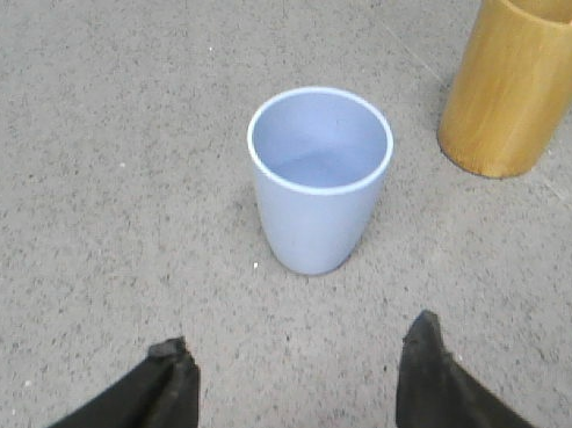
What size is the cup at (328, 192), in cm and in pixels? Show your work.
Physical span ≈ 11.0 cm
Edges: (311, 87), (340, 263)
Span in pixels = √((340 − 311)² + (263 − 87)²) = 178 px
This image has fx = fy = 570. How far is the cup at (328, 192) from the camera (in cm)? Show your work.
Distance = focal length × physical span ÷ span in pixels = 570 × 11.0 ÷ 178 = 35.2 cm
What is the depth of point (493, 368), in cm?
34.8
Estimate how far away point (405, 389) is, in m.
0.12
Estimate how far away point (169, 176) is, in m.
0.42
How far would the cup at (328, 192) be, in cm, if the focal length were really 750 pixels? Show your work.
Distance = focal length × physical span ÷ span in pixels = 750 × 11.0 ÷ 178 = 46.3 cm
